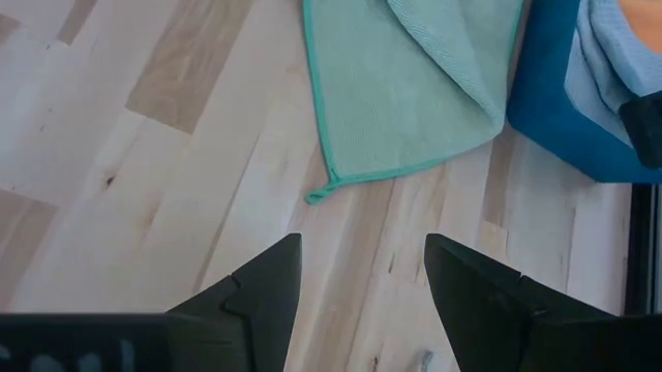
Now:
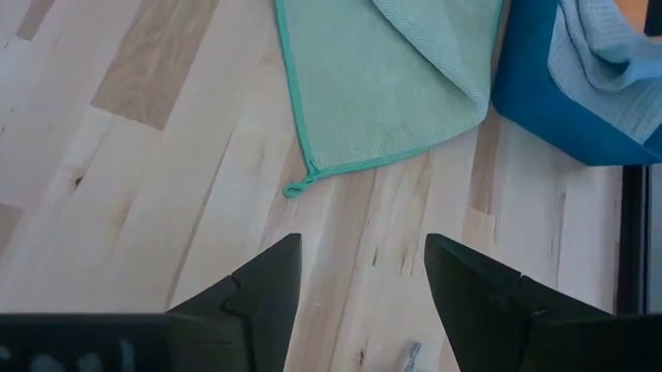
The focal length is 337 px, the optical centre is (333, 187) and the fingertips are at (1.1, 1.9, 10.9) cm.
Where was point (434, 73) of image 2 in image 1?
[453, 88]
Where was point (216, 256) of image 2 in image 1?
[238, 260]
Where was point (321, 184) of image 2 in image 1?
[341, 192]
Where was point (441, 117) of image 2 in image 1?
[457, 130]
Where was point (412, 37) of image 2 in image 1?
[432, 51]
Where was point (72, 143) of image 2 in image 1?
[105, 143]
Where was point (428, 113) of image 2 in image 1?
[446, 126]
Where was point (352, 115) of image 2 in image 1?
[372, 125]
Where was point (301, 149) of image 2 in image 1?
[323, 156]
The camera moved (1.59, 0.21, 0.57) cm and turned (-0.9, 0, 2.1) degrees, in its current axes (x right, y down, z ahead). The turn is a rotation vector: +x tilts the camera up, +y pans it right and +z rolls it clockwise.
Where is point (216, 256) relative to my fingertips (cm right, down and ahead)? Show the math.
Match in image 1: (238, 260)
Lens distortion: small
Without the rotation = (238, 260) rotated by (0.9, 0, -2.1) degrees = (241, 258)
Shift in x = 241 - 216 = 25 px
Pixels from centre = 241 - 333 = -92 px
Depth = (focal length * move right - pixels from centre * move ahead) / shift = (337 * 1.59 - (-92) * 0.57) / 25 = (535.83 - (-52.44)) / 25 = 588.27 / 25 = 23.5 cm
Right of the camera = (x - centre x) * depth / focal length = (216 - 333) * 23.5 / 337 = -8.2 cm
Down from the camera = (y - centre y) * depth / focal length = (256 - 187) * 23.5 / 337 = 4.8 cm
From the fingertips = (right, down, depth) - fingertips = (-8.2, 4.8, 23.5) - (1.1, 1.9, 10.9) = (-9.3, 2.9, 12.6) cm
Between the fingers? no
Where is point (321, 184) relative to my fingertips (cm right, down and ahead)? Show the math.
Match in image 1: (341, 192)
Lens distortion: small
Without the rotation = (341, 192) rotated by (0.9, 0, -2.1) degrees = (341, 186)
Shift in x = 341 - 321 = 20 px
Pixels from centre = 341 - 333 = 8 px
Depth = (focal length * move right - pixels from centre * move ahead) / shift = (337 * 1.59 - 8 * 0.57) / 20 = (535.83 - 4.56) / 20 = 531.27 / 20 = 26.6 cm
Right of the camera = (x - centre x) * depth / focal length = (321 - 333) * 26.6 / 337 = -0.9 cm
Down from the camera = (y - centre y) * depth / focal length = (184 - 187) * 26.6 / 337 = -0.2 cm
From the fingertips = (right, down, depth) - fingertips = (-0.9, -0.2, 26.6) - (1.1, 1.9, 10.9) = (-2.0, -2.1, 15.7) cm
Between the fingers? no
